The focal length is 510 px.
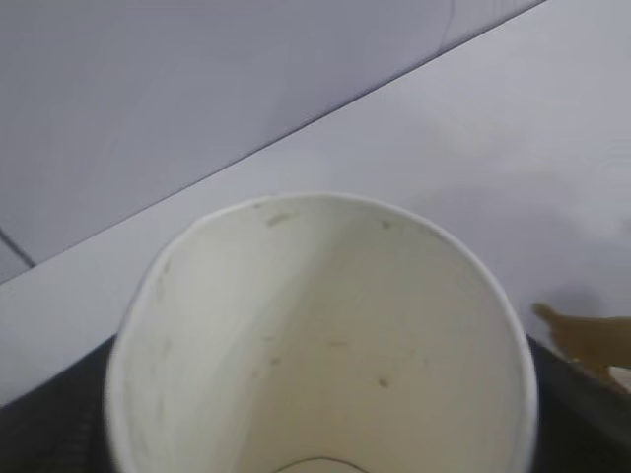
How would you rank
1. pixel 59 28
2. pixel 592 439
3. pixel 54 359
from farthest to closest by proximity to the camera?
pixel 54 359
pixel 59 28
pixel 592 439

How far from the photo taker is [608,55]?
44.6 centimetres

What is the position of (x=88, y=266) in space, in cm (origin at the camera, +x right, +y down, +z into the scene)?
(-17.3, 3.2, 37.9)

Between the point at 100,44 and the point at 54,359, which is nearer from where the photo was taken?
the point at 100,44

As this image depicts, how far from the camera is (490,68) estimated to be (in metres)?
0.444

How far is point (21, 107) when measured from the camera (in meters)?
0.275

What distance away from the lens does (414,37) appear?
417 millimetres

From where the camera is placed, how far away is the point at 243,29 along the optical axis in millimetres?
317

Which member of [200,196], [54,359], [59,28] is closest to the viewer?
[59,28]

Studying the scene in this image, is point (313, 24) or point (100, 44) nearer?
point (100, 44)

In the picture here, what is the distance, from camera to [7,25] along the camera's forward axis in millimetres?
242

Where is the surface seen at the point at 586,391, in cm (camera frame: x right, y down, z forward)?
(4.2, 2.7, 8.2)

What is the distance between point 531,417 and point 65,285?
14.33 inches

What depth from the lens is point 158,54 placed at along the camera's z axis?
0.298 m

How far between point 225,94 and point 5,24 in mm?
135

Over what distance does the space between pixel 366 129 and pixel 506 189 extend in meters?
0.120

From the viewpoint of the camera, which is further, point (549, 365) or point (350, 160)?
point (350, 160)

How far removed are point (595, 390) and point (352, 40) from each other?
339mm

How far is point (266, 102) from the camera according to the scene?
377 mm

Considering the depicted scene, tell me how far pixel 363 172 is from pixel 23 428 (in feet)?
1.132

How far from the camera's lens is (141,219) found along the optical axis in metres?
0.395

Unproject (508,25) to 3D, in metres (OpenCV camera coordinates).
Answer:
(0.170, -0.181, 0.467)
